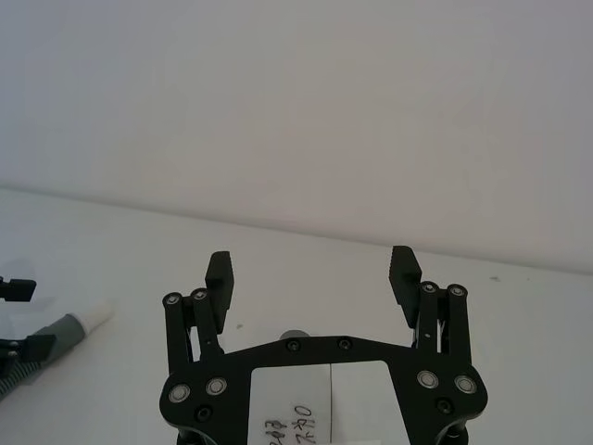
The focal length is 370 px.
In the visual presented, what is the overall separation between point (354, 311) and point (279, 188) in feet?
0.685

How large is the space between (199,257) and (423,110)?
0.354 meters

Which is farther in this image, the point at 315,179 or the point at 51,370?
the point at 315,179

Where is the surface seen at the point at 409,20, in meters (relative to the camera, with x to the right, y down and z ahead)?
(0.119, -0.217, 0.388)

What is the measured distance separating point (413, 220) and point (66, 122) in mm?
527

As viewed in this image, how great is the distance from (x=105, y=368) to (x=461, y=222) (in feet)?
1.531

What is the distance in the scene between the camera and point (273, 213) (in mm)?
549

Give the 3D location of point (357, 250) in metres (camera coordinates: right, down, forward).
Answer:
(0.085, 0.041, 0.525)

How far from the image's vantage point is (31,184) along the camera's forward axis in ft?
1.990

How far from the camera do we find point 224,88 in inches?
18.20

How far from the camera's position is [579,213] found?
0.473m

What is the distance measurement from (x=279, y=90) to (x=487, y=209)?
319mm

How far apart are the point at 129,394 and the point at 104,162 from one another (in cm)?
37.1

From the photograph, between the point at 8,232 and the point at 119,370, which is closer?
the point at 119,370

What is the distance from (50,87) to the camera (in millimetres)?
506

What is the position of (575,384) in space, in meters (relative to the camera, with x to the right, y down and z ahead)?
(0.266, 0.155, 0.345)

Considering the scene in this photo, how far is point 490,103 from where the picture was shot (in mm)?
419

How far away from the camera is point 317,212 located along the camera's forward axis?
1.764 feet

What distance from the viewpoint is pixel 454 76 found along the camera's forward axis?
409mm

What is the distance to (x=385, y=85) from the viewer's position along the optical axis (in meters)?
0.427

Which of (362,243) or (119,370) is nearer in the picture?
(119,370)
